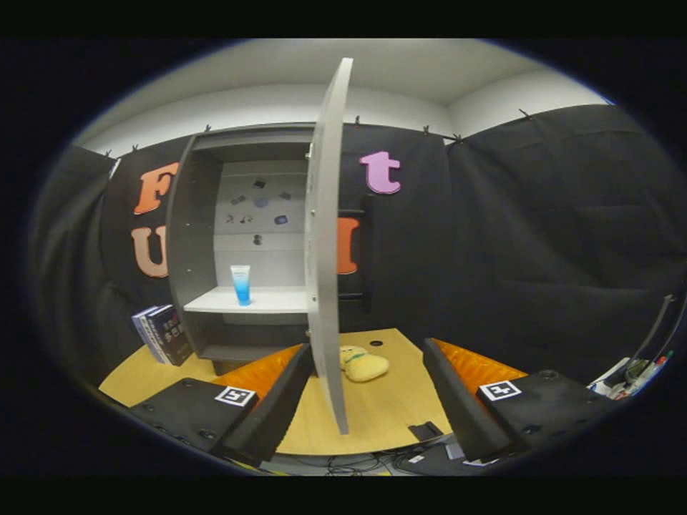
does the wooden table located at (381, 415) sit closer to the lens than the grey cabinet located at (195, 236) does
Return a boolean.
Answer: True
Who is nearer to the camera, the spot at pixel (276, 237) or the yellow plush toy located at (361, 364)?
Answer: yellow plush toy located at (361, 364)
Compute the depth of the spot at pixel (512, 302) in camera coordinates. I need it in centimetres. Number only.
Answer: 79
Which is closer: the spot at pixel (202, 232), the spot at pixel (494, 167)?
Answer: spot at pixel (202, 232)
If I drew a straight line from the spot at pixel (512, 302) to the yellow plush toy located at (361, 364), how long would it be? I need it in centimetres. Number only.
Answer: 71
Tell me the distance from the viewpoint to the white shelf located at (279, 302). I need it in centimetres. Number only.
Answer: 63
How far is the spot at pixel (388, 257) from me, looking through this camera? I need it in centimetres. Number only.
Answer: 105
